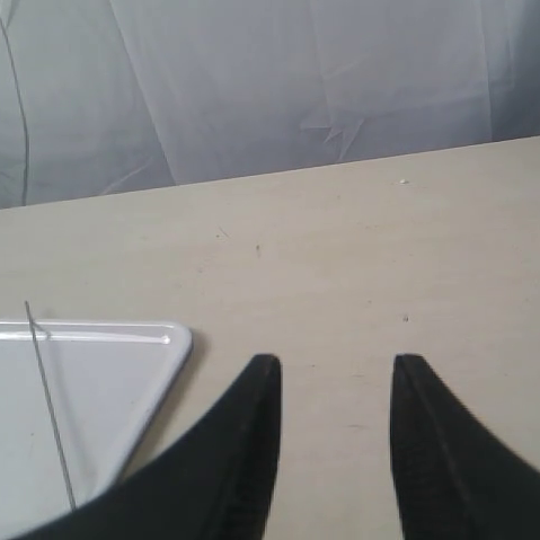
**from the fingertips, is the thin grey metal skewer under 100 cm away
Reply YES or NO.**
YES.

